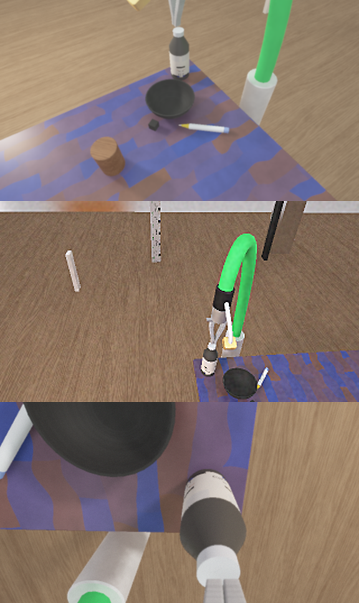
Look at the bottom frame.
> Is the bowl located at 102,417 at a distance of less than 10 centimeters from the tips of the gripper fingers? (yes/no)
No.
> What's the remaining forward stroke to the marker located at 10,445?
16.1 centimeters.
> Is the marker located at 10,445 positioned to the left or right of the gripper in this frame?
Left.
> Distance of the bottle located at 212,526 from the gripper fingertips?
5.2 centimeters.
